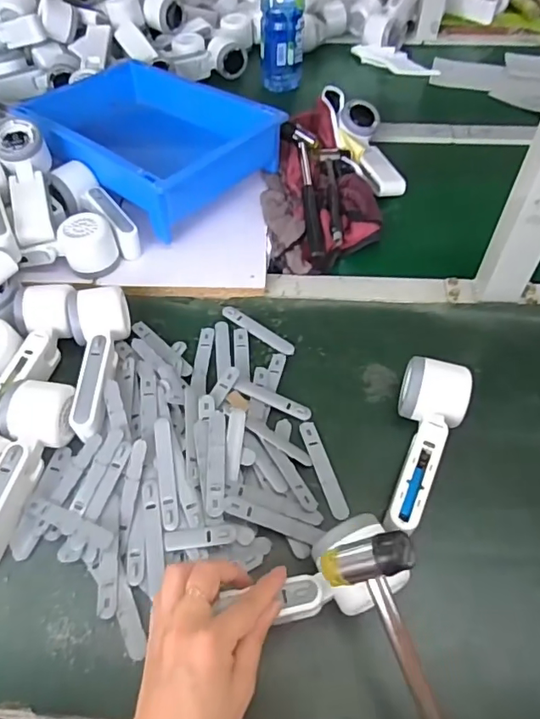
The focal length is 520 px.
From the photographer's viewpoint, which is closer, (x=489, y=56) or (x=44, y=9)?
(x=44, y=9)

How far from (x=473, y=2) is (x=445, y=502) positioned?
3.362 feet

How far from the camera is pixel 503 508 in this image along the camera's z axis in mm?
442

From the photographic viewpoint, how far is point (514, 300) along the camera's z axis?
58.0 centimetres

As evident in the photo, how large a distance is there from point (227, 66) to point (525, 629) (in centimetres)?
93.6

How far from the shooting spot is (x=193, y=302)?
599 mm

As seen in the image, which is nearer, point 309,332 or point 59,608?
point 59,608

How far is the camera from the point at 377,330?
567mm

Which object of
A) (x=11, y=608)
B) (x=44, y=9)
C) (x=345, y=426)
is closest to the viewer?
(x=11, y=608)

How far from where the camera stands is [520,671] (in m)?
0.375

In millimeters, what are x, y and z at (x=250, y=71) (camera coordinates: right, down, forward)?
(-36, -519, 932)

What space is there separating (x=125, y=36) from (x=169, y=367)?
0.678 meters

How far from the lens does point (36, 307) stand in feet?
1.755

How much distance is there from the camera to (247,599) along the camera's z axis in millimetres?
348

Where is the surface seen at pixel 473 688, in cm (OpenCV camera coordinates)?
(14.6, 23.7, 38.1)

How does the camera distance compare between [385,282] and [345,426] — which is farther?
[385,282]

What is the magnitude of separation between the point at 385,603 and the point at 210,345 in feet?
1.039

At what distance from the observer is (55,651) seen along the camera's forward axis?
39.1 centimetres

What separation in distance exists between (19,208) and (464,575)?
1.888ft

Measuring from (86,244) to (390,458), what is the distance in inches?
15.62

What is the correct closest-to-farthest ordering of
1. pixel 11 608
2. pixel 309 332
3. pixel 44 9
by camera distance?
pixel 11 608 → pixel 309 332 → pixel 44 9

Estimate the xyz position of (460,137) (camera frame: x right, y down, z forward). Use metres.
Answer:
(0.298, -0.346, 0.817)

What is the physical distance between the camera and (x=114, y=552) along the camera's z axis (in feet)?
1.379
